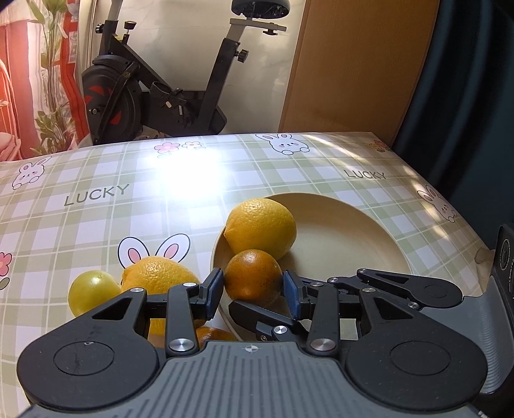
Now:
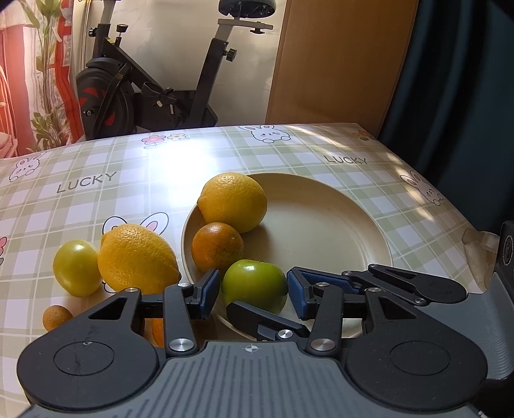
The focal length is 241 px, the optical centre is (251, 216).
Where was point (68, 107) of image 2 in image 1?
[73, 105]
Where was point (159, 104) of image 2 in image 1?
[168, 104]
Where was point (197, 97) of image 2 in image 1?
[206, 98]
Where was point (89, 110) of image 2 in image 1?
[95, 108]
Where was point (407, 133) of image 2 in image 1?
[422, 144]
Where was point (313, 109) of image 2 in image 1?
[328, 116]
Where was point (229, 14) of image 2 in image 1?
[241, 14]
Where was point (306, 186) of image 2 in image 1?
[332, 208]
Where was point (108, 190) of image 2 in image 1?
[121, 205]
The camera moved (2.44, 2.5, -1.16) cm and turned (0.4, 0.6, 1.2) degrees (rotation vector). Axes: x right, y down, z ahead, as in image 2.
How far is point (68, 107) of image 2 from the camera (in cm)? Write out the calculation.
In image 1: (73, 105)
Lens distortion: too large to triangulate
Depth by eye ≈ 73.6 cm
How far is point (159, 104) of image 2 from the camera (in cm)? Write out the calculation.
In image 1: (168, 104)
Lens distortion: too large to triangulate
Depth by eye ≈ 72.6 cm
